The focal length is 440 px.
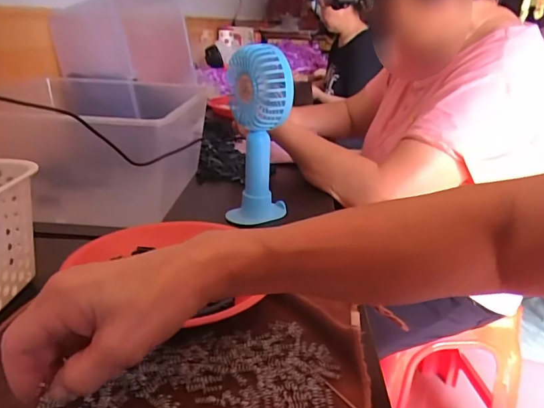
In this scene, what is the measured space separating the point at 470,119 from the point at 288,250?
0.476 m

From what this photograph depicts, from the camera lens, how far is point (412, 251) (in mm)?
304

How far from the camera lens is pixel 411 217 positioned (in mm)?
309

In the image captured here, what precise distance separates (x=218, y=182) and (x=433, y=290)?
1.604 feet

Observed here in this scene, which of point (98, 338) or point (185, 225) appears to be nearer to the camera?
point (98, 338)

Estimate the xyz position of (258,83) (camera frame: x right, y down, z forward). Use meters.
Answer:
(-0.016, -0.140, 0.510)

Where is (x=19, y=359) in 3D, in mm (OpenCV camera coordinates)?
(-144, 89, 252)

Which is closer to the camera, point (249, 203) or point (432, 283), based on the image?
point (432, 283)

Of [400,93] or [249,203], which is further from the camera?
[400,93]

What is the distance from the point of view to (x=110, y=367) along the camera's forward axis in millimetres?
247

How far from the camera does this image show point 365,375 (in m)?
0.323

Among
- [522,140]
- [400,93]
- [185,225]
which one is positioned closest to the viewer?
[185,225]

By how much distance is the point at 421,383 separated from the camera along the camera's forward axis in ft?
4.438

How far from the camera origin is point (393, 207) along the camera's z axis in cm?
31.9

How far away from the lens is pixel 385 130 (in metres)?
0.859

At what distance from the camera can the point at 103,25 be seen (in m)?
0.994

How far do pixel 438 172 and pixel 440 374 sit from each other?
94.1 cm

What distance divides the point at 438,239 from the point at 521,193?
0.066 meters

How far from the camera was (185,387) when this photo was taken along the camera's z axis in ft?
1.021

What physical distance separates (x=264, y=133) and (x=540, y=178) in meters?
0.326

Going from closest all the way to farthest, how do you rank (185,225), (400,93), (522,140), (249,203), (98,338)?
(98,338) → (185,225) → (249,203) → (522,140) → (400,93)

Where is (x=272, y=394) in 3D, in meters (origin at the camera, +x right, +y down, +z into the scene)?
(0.000, 0.133, 0.306)

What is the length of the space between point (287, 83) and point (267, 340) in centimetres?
29.4
